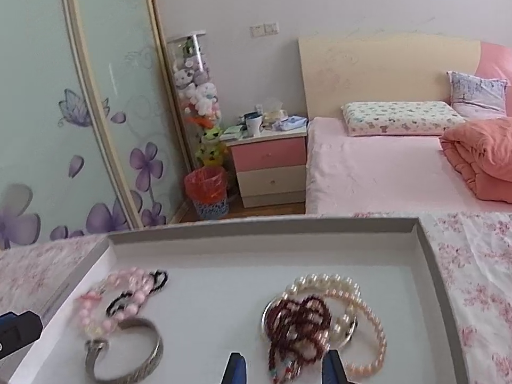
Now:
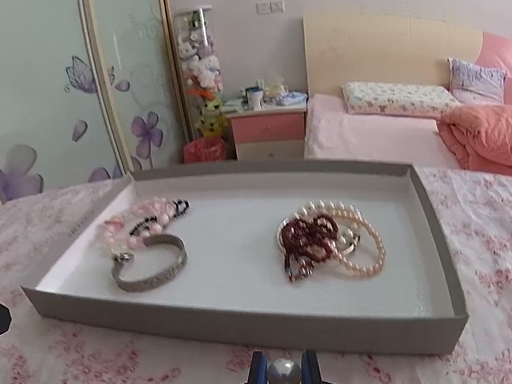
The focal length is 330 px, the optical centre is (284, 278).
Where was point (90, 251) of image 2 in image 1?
[67, 330]
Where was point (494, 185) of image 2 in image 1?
[510, 227]
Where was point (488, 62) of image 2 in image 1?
[488, 72]
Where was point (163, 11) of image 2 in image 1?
[157, 39]
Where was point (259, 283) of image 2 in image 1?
out of view
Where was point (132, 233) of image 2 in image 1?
[108, 311]
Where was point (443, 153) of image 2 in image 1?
[449, 174]
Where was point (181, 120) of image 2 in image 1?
[181, 149]
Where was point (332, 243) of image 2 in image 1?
[323, 335]
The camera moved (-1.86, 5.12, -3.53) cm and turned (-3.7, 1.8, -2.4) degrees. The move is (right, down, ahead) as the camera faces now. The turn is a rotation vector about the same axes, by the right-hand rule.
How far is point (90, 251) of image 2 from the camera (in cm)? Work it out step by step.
Same point in image 1: (67, 330)
Lens distortion: too large to triangulate
Depth by eye: about 29.5 cm
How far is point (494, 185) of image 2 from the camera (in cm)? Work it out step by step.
Same point in image 1: (510, 227)
Lens distortion: too large to triangulate
Depth by eye: about 33.8 cm
